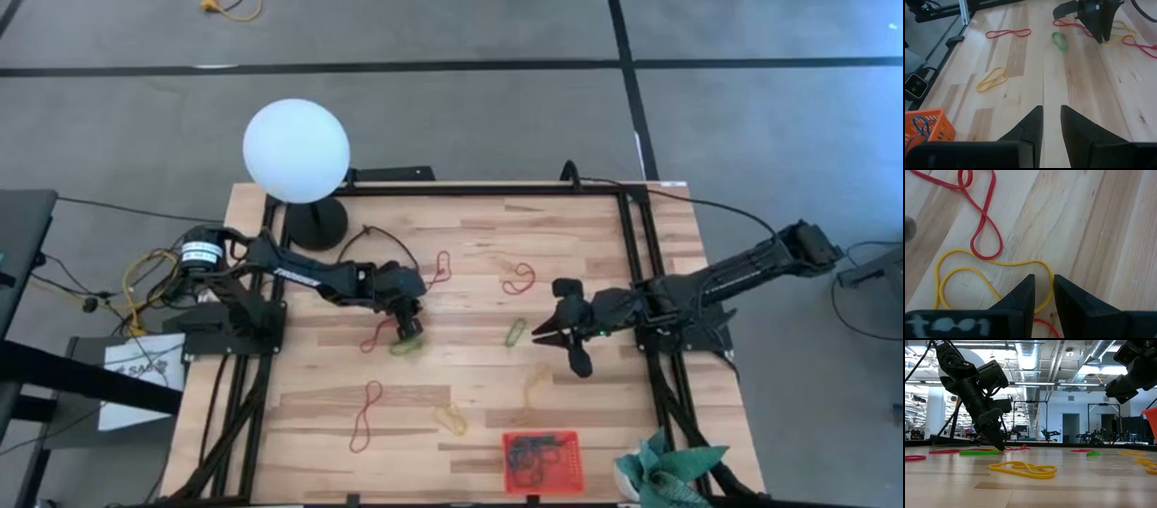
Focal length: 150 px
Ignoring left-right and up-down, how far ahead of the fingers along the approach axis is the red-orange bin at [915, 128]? 12.4 centimetres
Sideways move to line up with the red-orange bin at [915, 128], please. 22.5 centimetres to the left
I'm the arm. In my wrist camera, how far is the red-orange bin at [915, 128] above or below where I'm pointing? 10.8 centimetres down
